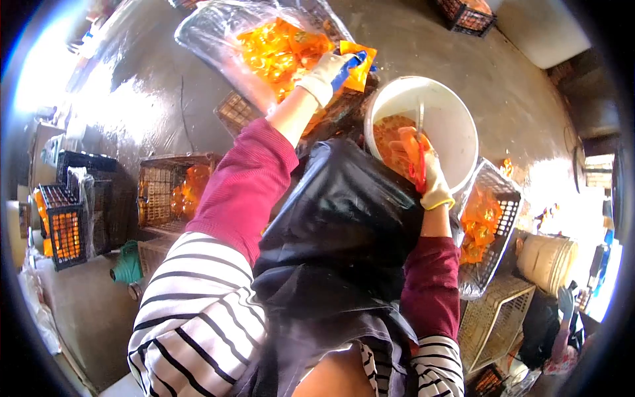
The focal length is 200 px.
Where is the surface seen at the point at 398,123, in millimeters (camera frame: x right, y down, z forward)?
(289, -255, 673)

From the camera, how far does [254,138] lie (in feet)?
0.864

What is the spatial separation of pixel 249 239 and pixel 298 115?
0.200 m

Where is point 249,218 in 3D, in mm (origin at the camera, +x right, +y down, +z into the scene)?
(-76, 28, 213)

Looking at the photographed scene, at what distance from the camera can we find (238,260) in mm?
175

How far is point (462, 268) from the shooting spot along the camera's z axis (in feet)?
2.216

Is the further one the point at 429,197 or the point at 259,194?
the point at 429,197

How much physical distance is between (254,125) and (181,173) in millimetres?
818

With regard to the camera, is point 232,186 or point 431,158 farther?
point 431,158

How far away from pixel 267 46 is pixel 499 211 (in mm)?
1018

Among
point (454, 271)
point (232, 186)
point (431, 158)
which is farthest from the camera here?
point (431, 158)

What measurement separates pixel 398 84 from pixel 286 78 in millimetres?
301

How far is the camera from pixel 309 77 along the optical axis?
296 mm

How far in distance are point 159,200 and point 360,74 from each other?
96.6cm

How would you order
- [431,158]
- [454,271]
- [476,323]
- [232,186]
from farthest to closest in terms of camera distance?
[476,323], [431,158], [454,271], [232,186]

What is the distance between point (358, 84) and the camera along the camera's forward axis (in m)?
0.359

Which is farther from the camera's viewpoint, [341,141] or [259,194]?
[341,141]

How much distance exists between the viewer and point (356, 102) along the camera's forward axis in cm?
51.4

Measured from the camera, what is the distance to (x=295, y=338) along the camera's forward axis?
148 mm

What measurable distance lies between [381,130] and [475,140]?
13.55 inches

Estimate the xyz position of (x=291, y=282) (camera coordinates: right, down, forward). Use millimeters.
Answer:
(-28, 94, 200)

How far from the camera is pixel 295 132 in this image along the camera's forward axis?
31.3 cm

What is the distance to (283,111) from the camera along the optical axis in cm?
29.0
